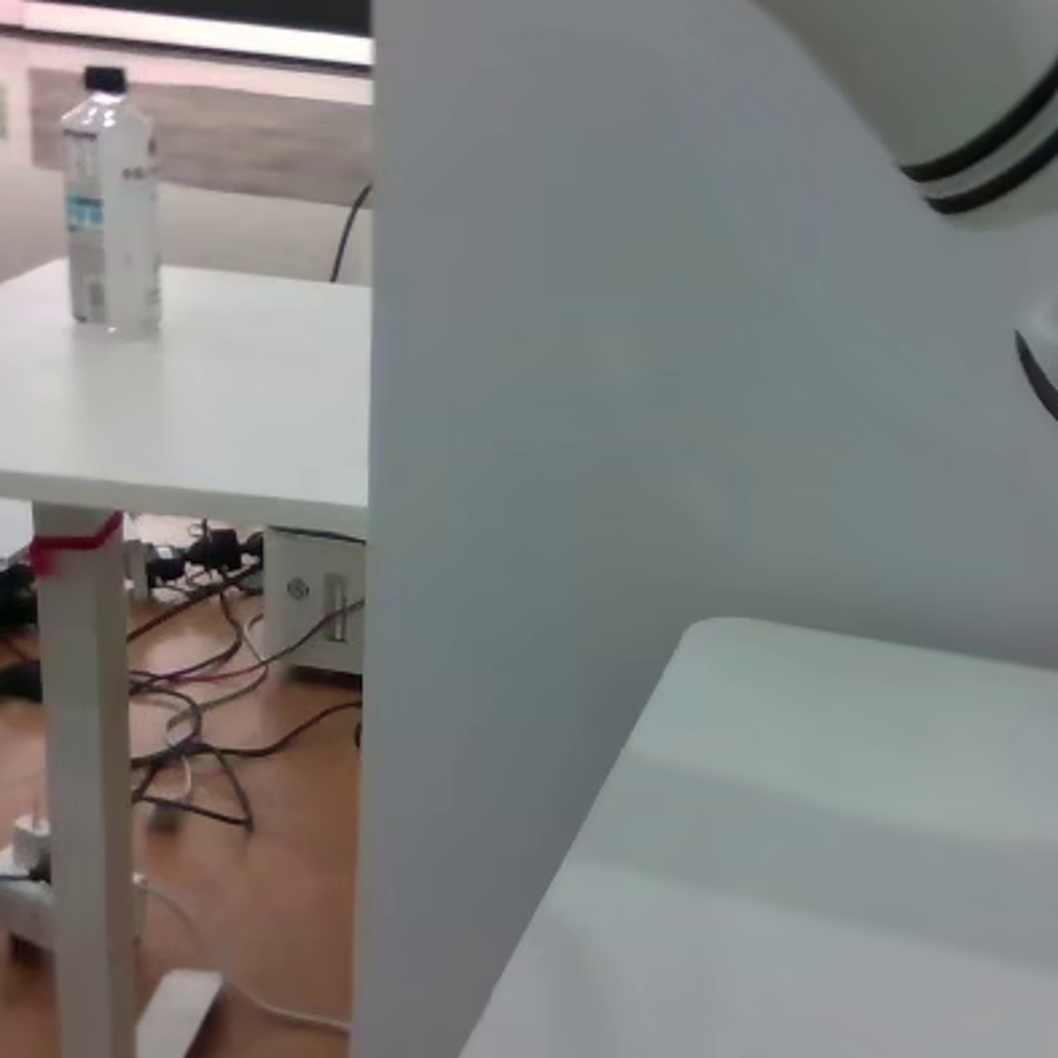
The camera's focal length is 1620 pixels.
Q: Give me the width of the bottle at (108, 208), please. Use inches.
A: 2.1 inches.
Q: what length is the bottle at (108, 208)
Use inches.
A: 6.6 inches.
